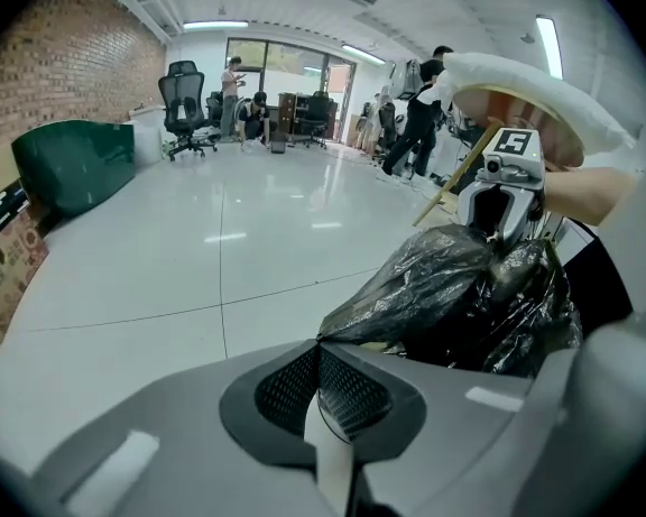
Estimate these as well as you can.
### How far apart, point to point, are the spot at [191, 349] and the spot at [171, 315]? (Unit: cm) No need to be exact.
Around 12cm

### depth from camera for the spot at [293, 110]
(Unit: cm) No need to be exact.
Around 285cm

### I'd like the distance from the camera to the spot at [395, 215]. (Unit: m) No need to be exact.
Around 1.05m

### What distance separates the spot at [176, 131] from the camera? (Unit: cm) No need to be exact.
Around 127cm

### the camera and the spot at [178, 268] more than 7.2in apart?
Yes

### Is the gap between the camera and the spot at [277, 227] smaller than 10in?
No

